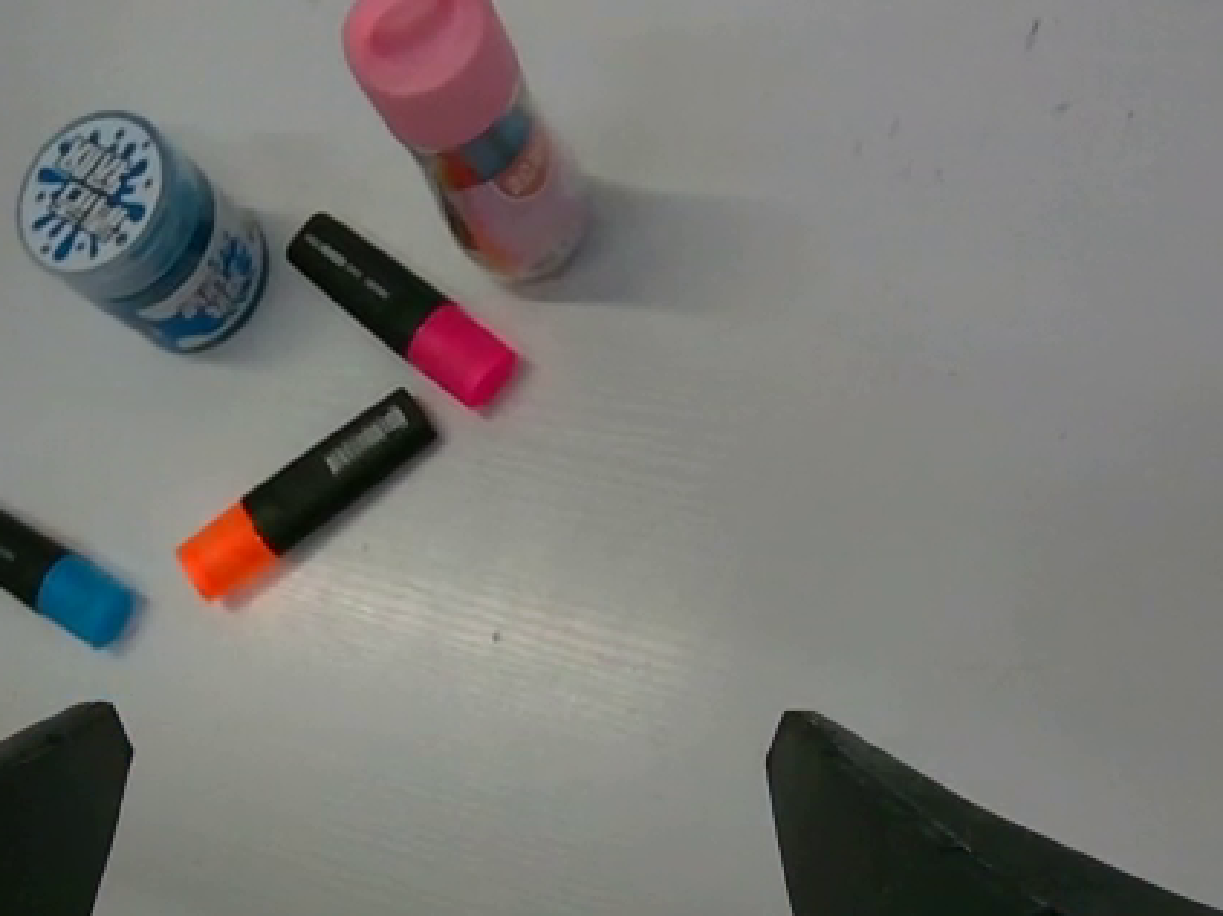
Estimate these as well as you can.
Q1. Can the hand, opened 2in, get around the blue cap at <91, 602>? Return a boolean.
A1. True

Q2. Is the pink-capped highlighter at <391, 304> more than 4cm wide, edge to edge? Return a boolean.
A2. False

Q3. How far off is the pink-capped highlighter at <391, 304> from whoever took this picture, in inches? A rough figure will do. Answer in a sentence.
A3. The distance from the camera to the pink-capped highlighter at <391, 304> is 16in.

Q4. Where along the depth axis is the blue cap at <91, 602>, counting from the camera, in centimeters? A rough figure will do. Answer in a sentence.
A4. The blue cap at <91, 602> has a depth from the camera of 43cm.

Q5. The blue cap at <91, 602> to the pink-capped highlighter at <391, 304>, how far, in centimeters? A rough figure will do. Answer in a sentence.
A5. The 3D distance between the blue cap at <91, 602> and the pink-capped highlighter at <391, 304> comes to 16cm.

